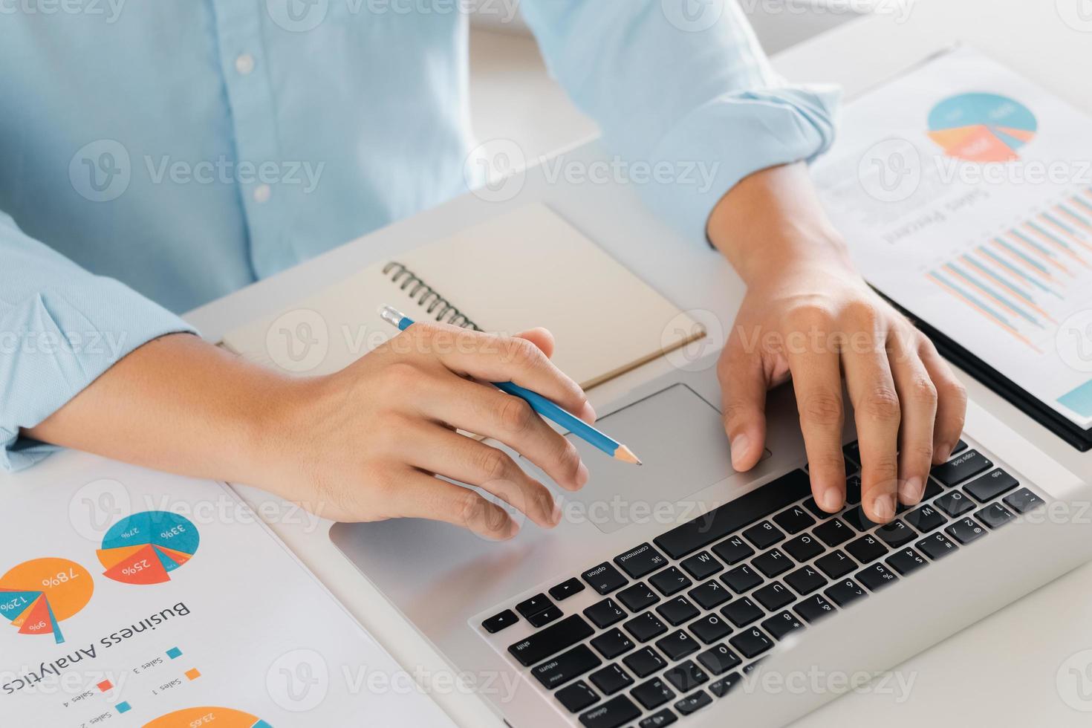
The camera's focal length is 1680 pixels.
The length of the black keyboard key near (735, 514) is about 85 mm.
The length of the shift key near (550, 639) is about 41 mm.
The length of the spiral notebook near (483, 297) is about 287 mm.
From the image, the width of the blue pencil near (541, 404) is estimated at 8 mm.
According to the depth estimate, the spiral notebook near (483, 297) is 1038 mm from the camera.
